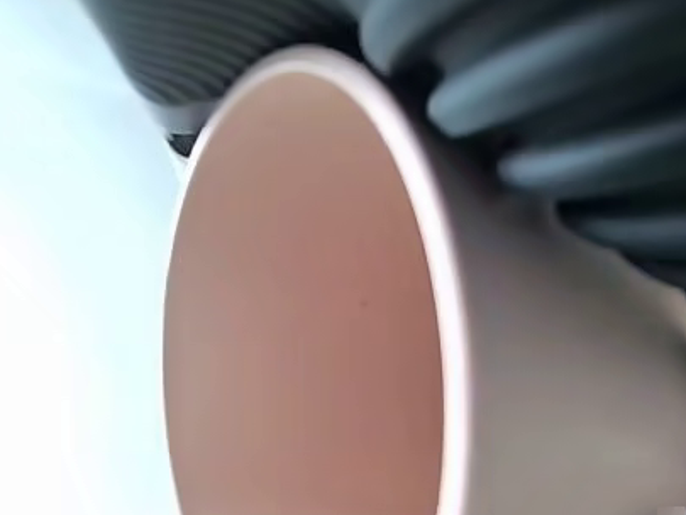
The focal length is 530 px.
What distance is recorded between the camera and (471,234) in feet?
0.197

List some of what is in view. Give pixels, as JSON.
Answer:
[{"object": "mug", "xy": [403, 470]}]

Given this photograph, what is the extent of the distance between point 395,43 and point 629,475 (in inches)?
2.53

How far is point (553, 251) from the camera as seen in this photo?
0.225 feet

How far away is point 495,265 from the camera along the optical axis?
0.199 feet

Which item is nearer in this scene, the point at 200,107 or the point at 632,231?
the point at 632,231

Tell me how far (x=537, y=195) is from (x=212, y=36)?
5.3 centimetres

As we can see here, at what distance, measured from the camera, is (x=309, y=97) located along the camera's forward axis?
9.1 centimetres

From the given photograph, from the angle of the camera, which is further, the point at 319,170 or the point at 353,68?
the point at 319,170

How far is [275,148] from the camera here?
0.102 m

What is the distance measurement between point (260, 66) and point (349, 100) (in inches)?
0.55

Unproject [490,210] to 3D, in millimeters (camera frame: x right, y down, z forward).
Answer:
(18, -5, 64)

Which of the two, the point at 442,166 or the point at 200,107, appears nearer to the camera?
the point at 442,166

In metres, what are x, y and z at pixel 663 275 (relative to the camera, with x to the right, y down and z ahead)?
(0.039, 0.002, 0.061)

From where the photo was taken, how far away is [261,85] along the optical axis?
0.296 ft

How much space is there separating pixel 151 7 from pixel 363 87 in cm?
3.3

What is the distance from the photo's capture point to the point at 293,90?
0.090m

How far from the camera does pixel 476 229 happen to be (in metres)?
0.061
